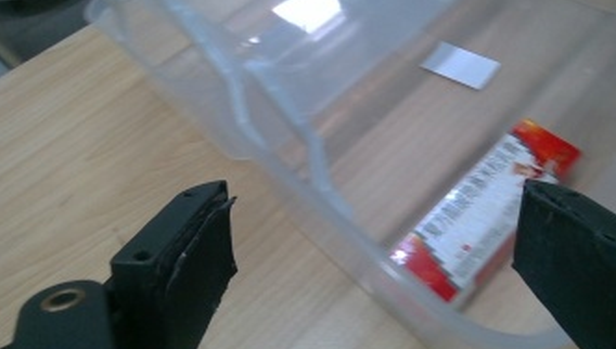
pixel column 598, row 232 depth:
7 centimeters.
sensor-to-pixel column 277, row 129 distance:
32 centimeters.
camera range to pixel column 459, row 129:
28 centimeters.
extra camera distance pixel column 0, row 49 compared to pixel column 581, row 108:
90 centimeters.
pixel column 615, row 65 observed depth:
29 centimeters.
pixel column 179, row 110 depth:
35 centimeters.
